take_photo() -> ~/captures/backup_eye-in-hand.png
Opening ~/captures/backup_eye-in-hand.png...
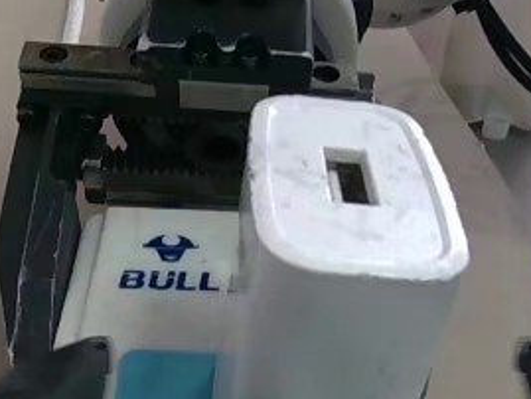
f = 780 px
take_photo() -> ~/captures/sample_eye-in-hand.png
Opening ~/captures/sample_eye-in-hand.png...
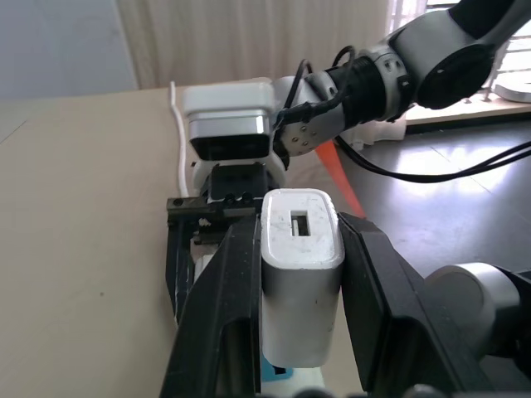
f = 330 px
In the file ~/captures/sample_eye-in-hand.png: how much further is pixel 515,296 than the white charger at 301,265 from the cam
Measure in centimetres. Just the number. 24.0
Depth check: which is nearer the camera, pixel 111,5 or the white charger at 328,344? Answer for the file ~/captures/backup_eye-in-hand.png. white charger at 328,344
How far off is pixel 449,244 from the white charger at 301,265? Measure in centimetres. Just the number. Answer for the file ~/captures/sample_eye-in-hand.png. 133.8
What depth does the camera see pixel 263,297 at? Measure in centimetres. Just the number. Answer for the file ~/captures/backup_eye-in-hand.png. 8.8
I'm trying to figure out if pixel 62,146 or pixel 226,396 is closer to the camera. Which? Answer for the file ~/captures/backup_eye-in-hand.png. pixel 226,396
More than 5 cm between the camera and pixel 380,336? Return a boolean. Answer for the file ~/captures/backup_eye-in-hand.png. true
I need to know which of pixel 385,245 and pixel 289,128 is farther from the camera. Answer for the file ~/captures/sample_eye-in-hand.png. pixel 289,128
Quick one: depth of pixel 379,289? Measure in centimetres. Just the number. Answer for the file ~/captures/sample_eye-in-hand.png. 6.5
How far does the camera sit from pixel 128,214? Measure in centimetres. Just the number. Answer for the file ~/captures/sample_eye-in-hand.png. 29.1
